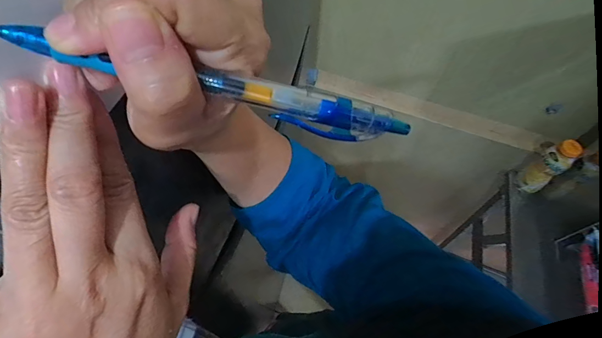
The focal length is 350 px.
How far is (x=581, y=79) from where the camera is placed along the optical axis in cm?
67.3

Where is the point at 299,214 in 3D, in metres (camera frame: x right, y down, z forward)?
(-0.002, 0.043, 0.331)

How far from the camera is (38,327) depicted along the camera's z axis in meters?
0.131

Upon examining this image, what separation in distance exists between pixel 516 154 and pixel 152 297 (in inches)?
40.82

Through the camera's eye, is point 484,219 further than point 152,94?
Yes

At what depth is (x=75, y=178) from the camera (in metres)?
0.133

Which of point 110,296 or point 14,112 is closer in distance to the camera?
point 14,112

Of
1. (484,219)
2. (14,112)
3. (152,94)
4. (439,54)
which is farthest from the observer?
(484,219)

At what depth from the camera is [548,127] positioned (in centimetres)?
93.0

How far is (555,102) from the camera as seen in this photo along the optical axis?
2.657ft

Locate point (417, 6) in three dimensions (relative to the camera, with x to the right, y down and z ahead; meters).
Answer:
(0.257, -0.360, 0.780)

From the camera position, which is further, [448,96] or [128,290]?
[448,96]

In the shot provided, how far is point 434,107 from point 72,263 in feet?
3.111

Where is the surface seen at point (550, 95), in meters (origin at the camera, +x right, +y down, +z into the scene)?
(0.558, -0.165, 0.789)

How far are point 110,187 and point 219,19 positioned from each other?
0.098 m

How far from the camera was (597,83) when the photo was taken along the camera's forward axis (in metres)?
0.677

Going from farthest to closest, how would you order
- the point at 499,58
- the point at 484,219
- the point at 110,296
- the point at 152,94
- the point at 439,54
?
the point at 484,219 > the point at 439,54 > the point at 499,58 > the point at 110,296 > the point at 152,94

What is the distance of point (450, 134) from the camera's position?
1002 mm

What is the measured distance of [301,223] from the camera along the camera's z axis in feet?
1.107

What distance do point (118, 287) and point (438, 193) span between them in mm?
1244

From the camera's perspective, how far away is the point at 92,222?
0.455 ft

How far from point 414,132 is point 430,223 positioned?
1.563 ft

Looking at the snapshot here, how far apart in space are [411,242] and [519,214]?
2.629ft
